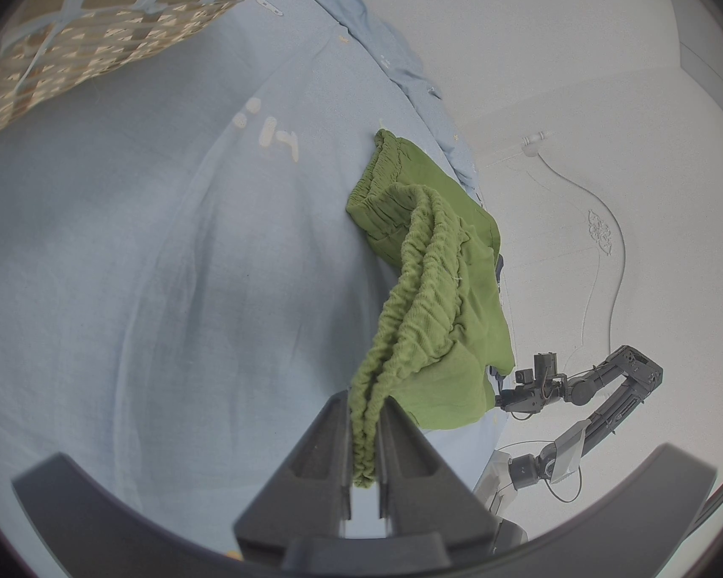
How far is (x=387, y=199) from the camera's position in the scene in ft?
0.453

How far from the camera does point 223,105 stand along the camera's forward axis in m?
0.088

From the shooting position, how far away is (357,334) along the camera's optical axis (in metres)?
0.144

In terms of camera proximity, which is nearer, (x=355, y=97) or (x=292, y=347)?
(x=292, y=347)

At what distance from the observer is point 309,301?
0.119 meters

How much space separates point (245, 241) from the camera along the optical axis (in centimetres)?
9.5

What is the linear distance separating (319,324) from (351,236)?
72 millimetres

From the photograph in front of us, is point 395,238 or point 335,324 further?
point 395,238

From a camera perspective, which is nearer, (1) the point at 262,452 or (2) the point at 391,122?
(1) the point at 262,452

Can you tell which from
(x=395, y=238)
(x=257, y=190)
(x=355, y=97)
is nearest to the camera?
(x=257, y=190)

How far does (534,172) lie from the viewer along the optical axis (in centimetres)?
90.4

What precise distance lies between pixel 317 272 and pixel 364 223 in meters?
0.059

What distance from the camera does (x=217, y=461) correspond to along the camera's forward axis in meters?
0.064

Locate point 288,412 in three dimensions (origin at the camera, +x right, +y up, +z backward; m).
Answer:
(-0.035, -0.059, -0.094)

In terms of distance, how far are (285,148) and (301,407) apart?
0.498 feet

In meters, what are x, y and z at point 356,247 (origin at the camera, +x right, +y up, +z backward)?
(-0.004, 0.031, -0.161)

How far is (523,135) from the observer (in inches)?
39.58

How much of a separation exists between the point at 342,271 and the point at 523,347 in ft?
3.293

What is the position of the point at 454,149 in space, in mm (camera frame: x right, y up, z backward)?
(322, 478, -639)

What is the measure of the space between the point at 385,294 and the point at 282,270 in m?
0.094

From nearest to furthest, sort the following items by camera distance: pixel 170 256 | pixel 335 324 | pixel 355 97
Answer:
pixel 170 256
pixel 335 324
pixel 355 97

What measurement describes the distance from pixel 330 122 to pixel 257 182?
0.117m

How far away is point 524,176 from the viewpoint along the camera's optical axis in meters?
0.942
